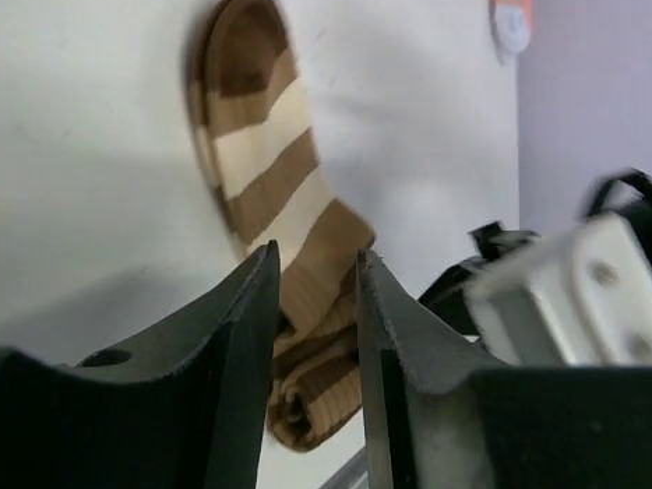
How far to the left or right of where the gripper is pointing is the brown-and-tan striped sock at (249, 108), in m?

0.032 meters left, roughly.

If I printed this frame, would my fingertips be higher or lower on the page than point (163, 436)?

In the frame, the fingertips appear higher than point (163, 436).

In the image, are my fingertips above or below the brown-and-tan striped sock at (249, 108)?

In the image, the fingertips are below the brown-and-tan striped sock at (249, 108).

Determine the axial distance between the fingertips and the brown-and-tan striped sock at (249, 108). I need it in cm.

9.0 centimeters along the approach axis.

